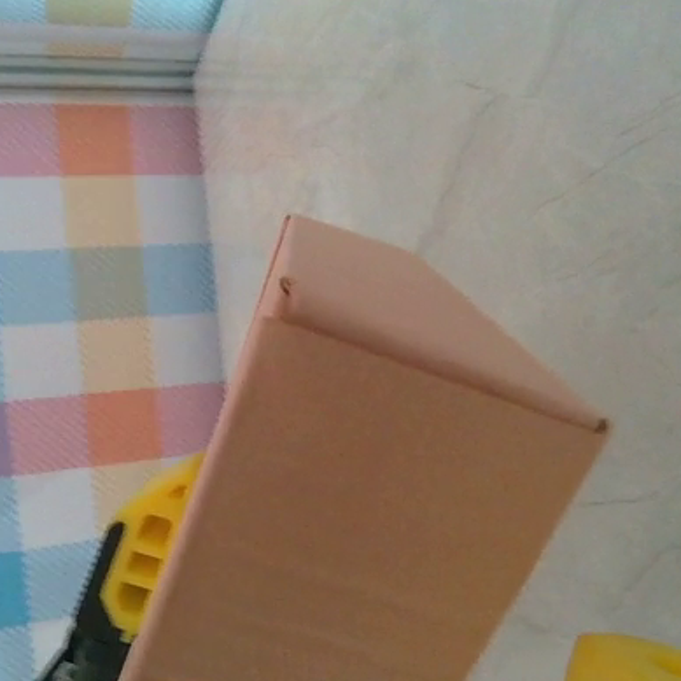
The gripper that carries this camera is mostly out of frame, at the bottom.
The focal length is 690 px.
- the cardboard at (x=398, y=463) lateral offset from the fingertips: 2 centimetres to the right
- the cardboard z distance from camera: 10 centimetres
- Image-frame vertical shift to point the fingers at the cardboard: up
